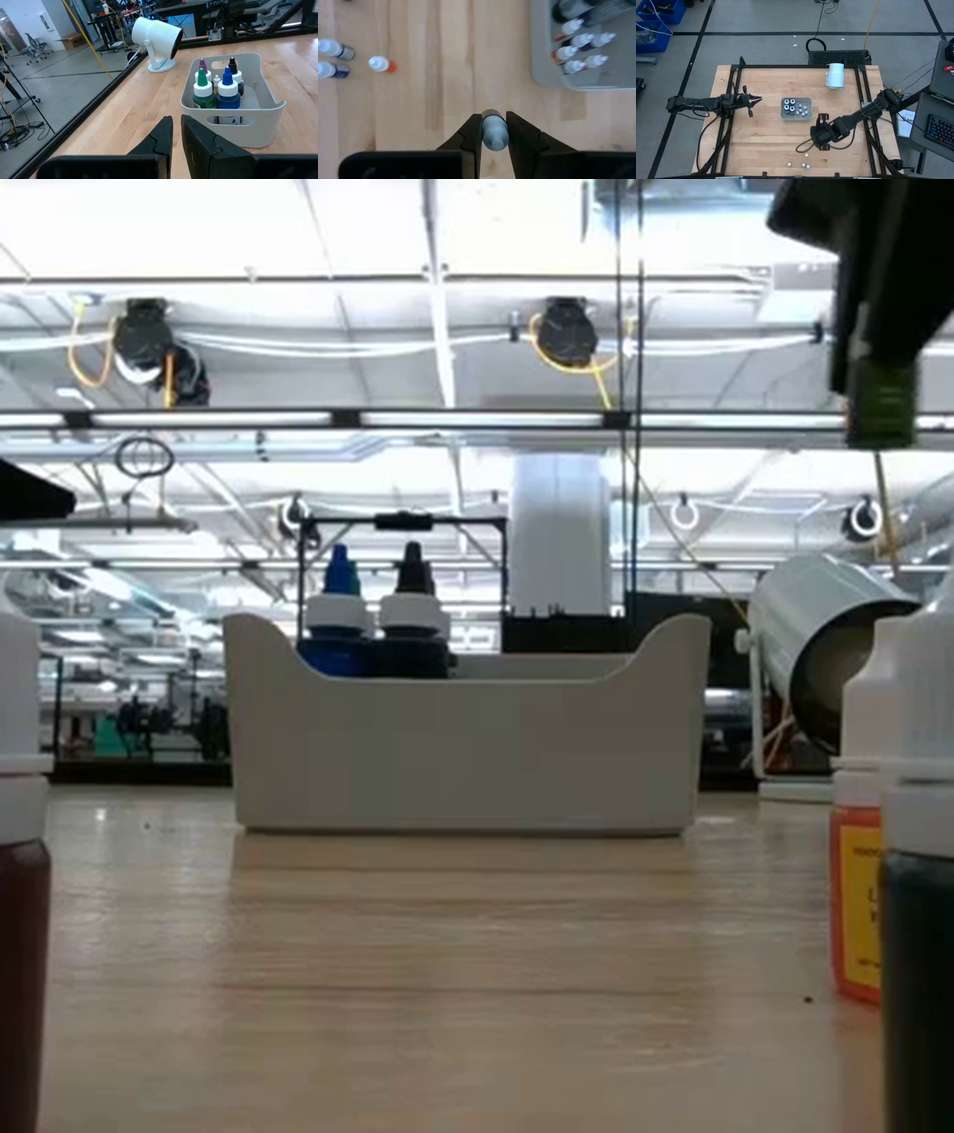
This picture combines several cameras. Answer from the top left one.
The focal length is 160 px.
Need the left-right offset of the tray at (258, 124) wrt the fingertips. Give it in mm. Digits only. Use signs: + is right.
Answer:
123
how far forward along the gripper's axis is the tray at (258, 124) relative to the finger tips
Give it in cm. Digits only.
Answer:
9.2
